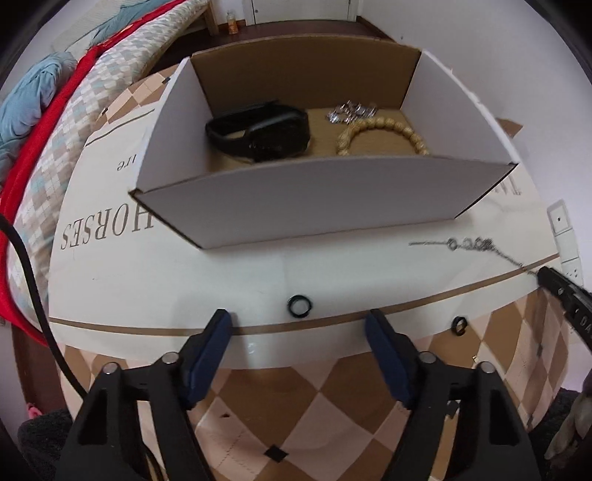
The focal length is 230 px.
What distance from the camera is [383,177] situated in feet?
0.265

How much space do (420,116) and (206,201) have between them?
174 millimetres

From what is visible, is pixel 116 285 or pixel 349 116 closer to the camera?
pixel 116 285

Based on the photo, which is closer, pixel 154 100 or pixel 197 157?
pixel 197 157

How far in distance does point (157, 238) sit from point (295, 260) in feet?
0.322

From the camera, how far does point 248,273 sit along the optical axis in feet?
0.422

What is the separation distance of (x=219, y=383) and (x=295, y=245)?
9.5 centimetres

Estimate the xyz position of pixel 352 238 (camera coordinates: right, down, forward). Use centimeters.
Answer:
(3.3, -0.7, 13.3)

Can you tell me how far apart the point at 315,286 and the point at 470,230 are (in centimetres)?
12.4

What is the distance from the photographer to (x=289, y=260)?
13.1 cm

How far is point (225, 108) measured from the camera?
0.151 meters

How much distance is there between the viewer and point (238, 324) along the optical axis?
121mm

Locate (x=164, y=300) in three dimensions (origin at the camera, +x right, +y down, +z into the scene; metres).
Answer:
(-0.084, 0.031, 0.125)

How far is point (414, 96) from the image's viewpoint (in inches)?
5.46

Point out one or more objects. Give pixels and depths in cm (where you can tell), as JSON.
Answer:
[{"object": "white cardboard box", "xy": [296, 199], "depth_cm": 9.2}, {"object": "small black ring", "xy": [299, 306]}, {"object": "wooden bead bracelet", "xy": [385, 131]}, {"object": "black watch", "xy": [266, 131], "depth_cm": 12.3}]

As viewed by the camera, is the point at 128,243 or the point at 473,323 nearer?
the point at 473,323

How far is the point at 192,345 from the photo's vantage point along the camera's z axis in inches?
3.12

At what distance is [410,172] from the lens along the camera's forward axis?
7.7 cm
